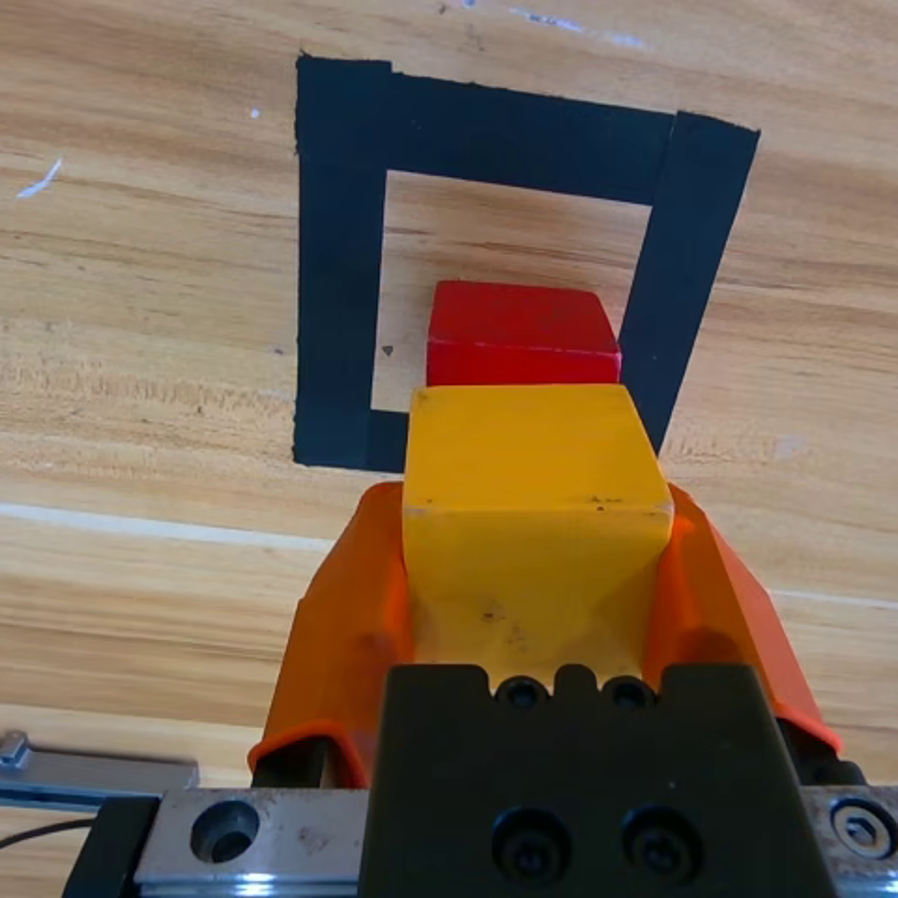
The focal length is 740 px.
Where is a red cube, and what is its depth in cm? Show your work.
Position in the image: (519, 335)
Edges: (429, 333), (612, 333)
Span in pixels = 612 - 429 = 183 px
Physical span ~ 4.0 cm
Distance = focal length * physical span / span in pixels = 740 * 4.0 / 183 = 16.2 cm
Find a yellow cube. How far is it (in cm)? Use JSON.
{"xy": [535, 492], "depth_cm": 11.8}
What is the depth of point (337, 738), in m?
0.088
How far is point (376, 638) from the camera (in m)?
0.102
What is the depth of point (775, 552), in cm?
22.7
